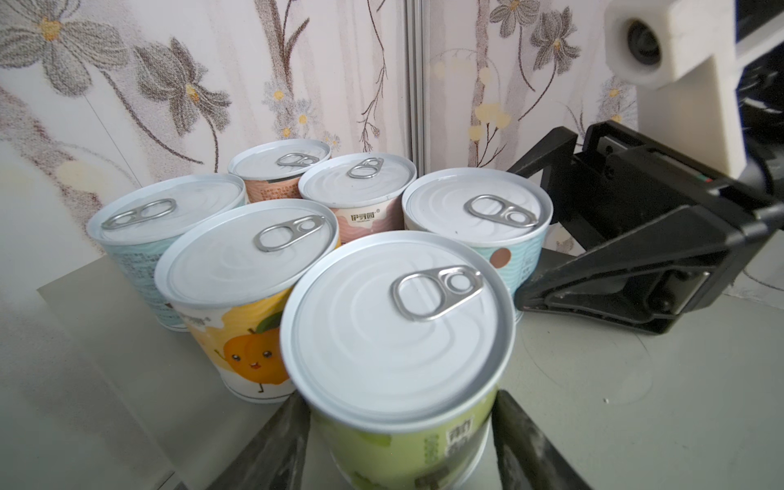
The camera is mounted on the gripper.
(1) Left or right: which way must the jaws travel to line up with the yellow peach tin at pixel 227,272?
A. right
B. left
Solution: B.
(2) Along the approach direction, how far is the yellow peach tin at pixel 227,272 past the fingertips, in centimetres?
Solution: 3.2 centimetres
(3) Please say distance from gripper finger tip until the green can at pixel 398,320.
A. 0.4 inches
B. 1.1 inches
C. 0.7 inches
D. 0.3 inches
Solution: B.
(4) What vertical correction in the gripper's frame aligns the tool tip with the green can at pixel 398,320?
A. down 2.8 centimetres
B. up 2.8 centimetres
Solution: B.
